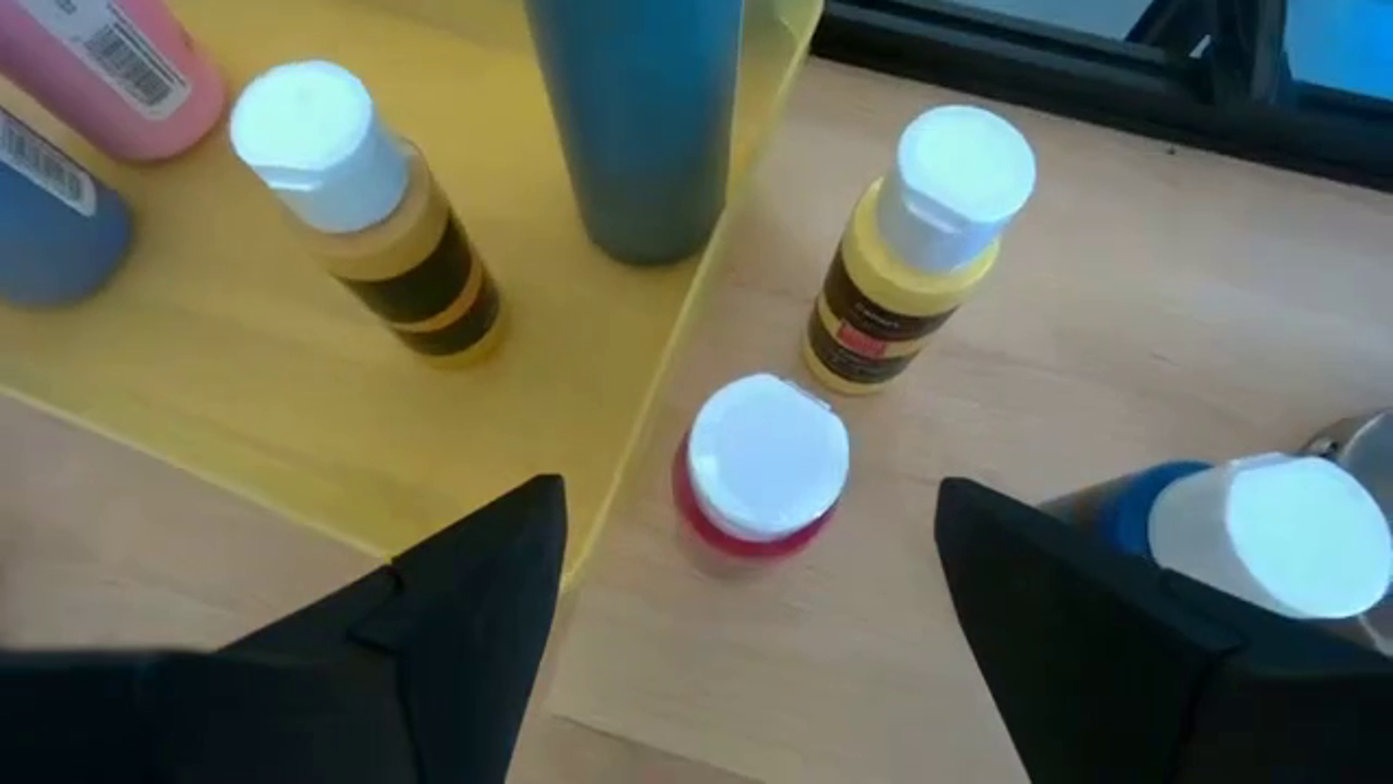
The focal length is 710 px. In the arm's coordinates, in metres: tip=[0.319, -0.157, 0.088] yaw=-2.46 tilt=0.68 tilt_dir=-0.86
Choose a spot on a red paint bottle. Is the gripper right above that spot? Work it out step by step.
Red paint bottle: at (762, 462)
Spot straight below the gripper: (758, 514)
Error right in the image ≈ 0.001 m
Error up in the image ≈ 0.009 m
Image right, in the arm's axes = (cos(yaw), sin(yaw)) = (cos(-2.46), sin(-2.46)) = (-0.777, -0.630)
Image up, in the arm's axes = (-sin(yaw), cos(yaw)) = (0.630, -0.777)
Move = error right × image right + error up × image up = 0.001 × (-0.777, -0.630) + 0.009 × (0.630, -0.777) = (0.005, -0.008) m
Goal = tip + move = (0.319, -0.157) + (0.005, -0.008) = (0.324, -0.165) m
Distance to move = √(0.005² + (-0.008)²) = 0.009 m
Lined up (within 0.02 m)? 0.009 < 0.02, so yes
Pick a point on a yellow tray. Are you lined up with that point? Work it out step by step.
Yellow tray: at (264, 414)
Spot straight below the gripper: (758, 514)
Error right in the image ≈ -0.147 m
Error up in the image ≈ 0.044 m
Image right, in the arm's axes = (cos(yaw), sin(yaw)) = (cos(-2.46), sin(-2.46)) = (-0.777, -0.630)
Image up, in the arm's axes = (-sin(yaw), cos(yaw)) = (0.630, -0.777)
Move = error right × image right + error up × image up = -0.147 × (-0.777, -0.630) + 0.044 × (0.630, -0.777) = (0.142, 0.058) m
Goal = tip + move = (0.319, -0.157) + (0.142, 0.058) = (0.461, -0.099) m
Distance to move = √(0.142² + 0.058²) = 0.153 m
Lined up (within 0.02 m)? 0.153 ≥ 0.02, so no
